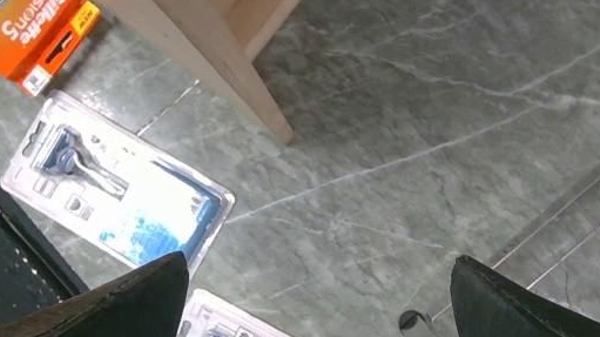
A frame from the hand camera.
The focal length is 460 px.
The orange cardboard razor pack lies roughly 16.3 inches from the fingertips.
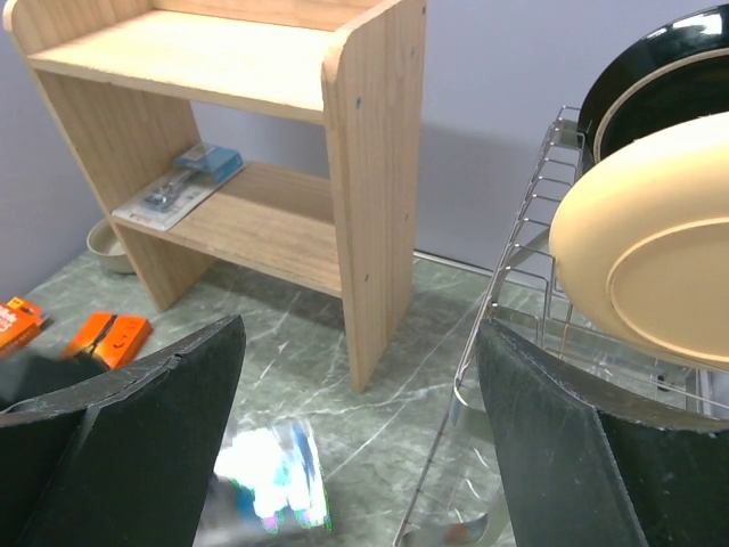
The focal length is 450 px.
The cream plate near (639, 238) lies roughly 6.9 inches from the fingertips.
